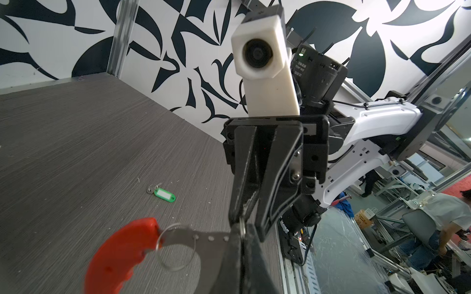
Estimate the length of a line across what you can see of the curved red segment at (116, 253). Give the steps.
Real span ≈ 2.1 cm
Edges: (104, 243), (133, 267)
Span in pixels = sqrt((133 - 104)^2 + (267 - 243)^2) = 38 px
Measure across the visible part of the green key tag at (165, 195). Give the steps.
Real span ≈ 5.0 cm
Edges: (154, 190), (174, 199)
Span in pixels = sqrt((174 - 154)^2 + (199 - 190)^2) = 22 px
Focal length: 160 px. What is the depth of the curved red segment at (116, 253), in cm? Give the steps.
Depth = focal length * real span / span in pixels = 160 * 2.1 / 38 = 8.8 cm
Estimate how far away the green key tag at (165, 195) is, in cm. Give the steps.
Depth = focal length * real span / span in pixels = 160 * 5.0 / 22 = 36.4 cm
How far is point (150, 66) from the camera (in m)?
0.63
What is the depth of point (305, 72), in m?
0.19
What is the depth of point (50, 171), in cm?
29.1
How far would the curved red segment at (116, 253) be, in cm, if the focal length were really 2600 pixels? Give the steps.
Depth = focal length * real span / span in pixels = 2600 * 2.1 / 38 = 143.7 cm
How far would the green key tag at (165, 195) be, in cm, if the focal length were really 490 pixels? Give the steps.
Depth = focal length * real span / span in pixels = 490 * 5.0 / 22 = 111.4 cm
